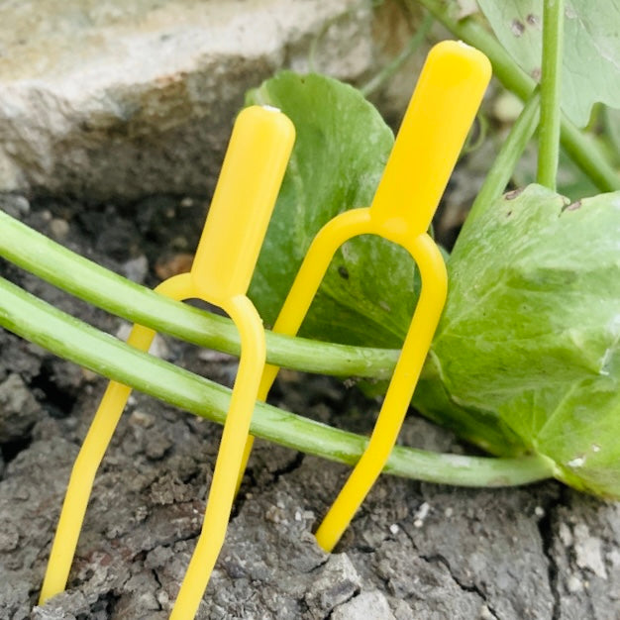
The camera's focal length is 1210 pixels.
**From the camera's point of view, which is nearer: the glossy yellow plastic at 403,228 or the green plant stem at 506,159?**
The glossy yellow plastic.

